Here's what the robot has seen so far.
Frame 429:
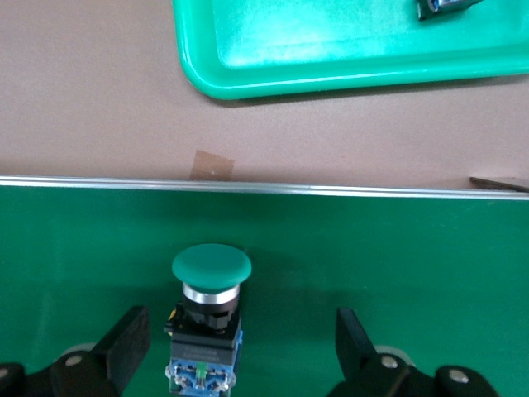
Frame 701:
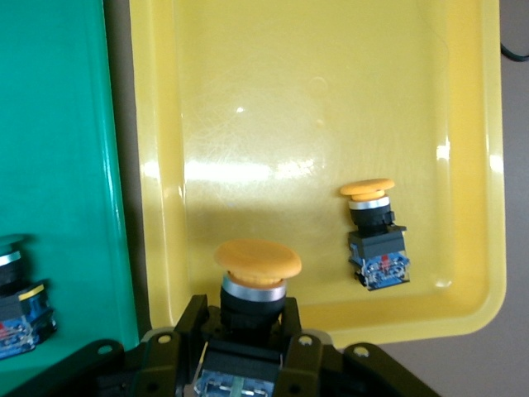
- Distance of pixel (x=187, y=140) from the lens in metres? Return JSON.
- {"value_m": 0.243}
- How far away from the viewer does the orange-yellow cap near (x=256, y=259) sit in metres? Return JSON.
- {"value_m": 0.143}
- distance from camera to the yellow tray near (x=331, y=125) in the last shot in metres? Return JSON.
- {"value_m": 0.255}
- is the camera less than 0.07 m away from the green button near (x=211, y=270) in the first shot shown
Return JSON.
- {"value": false}
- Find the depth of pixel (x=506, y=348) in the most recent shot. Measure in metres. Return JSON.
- {"value_m": 0.277}
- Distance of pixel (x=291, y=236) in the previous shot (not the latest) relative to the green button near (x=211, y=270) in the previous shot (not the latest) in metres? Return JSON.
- {"value_m": 0.046}
